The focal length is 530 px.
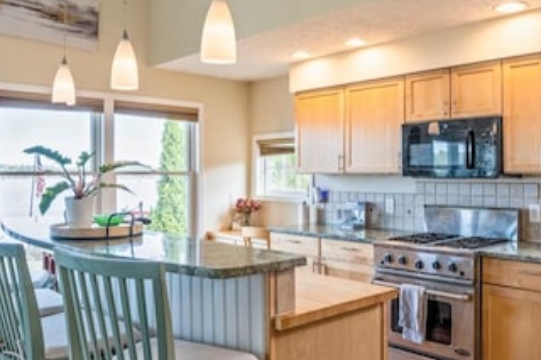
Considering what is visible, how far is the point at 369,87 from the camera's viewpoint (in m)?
4.29

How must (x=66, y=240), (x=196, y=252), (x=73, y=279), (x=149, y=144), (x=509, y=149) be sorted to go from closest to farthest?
(x=73, y=279)
(x=196, y=252)
(x=66, y=240)
(x=509, y=149)
(x=149, y=144)

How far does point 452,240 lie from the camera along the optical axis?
3670mm

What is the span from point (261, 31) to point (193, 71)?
5.56 feet

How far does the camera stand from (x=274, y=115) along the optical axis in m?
5.69

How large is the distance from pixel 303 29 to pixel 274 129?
200 cm

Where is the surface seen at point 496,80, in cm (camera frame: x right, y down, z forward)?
(155, -68, 349)

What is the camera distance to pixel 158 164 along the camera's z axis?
542 cm

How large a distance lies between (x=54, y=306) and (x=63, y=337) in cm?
43

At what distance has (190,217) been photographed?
18.5 feet

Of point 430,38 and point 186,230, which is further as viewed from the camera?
point 186,230

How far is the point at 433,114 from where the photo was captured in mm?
3833

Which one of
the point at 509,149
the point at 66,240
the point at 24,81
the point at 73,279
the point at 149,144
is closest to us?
the point at 73,279

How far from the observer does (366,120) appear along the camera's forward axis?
433 centimetres

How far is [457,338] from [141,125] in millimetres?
3530

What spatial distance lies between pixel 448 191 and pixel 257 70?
2.27 meters

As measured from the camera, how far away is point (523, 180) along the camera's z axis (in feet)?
11.9

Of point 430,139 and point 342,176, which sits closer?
point 430,139

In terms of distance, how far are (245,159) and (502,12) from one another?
335cm

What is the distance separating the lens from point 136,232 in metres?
2.69

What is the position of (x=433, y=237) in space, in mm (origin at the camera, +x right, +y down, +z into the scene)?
(1229, 428, 3870)

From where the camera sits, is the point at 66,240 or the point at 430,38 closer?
the point at 66,240

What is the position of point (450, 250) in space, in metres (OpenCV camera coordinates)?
(1.16, 0.45, 3.32)
